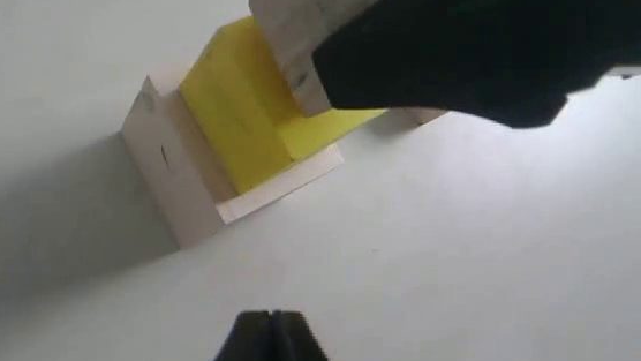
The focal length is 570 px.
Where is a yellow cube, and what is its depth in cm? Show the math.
Pixel: (234, 90)
Endpoints: (235, 22), (310, 153)
Apparent span = √((310 - 235)² + (153 - 22)²) = 151 px
True span ≈ 5.9 cm
Distance from the camera = focal length · true span / apparent span = 570 · 5.9 / 151 = 22.3 cm
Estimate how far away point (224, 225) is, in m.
0.271
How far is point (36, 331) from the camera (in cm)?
29.5
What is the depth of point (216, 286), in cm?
34.1
